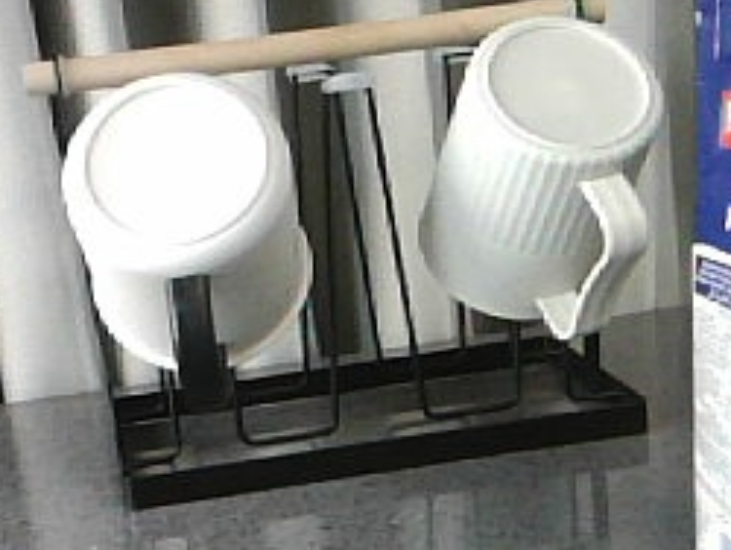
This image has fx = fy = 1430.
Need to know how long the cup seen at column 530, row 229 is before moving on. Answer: 12 cm
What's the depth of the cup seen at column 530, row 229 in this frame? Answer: 55 cm
